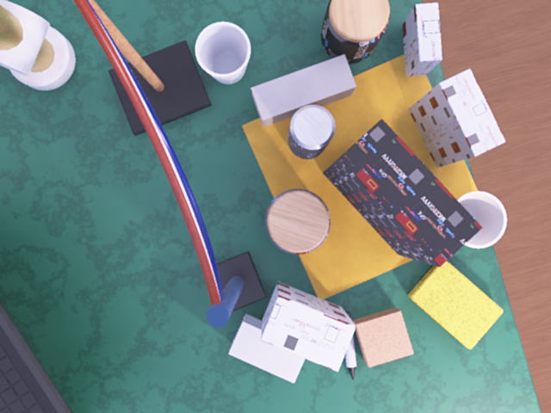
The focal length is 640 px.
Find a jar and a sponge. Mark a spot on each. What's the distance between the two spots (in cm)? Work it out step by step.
Jar: pixel (297, 221), depth ~ 75.4 cm
Sponge: pixel (455, 304), depth ~ 84.9 cm
Gap across the image ~ 24.1 cm
Depth gap = 84.9 - 75.4 = 9.5 cm
Distance = sqrt(gap across the image**2 + depth gap**2) = sqrt(24.1**2 + 9.5**2) = 25.9 cm
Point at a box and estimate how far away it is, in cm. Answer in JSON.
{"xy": [422, 40], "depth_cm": 79.8}
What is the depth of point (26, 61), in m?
0.762
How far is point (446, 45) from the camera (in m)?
1.510
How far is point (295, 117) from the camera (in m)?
0.748
